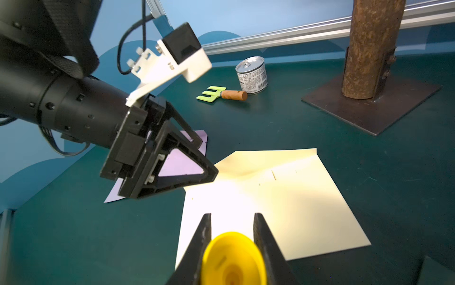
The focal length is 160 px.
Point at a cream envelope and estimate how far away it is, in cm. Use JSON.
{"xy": [280, 184], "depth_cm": 23.8}
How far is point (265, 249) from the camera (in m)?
0.074
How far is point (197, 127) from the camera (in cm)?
42.1
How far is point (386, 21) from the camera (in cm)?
20.8
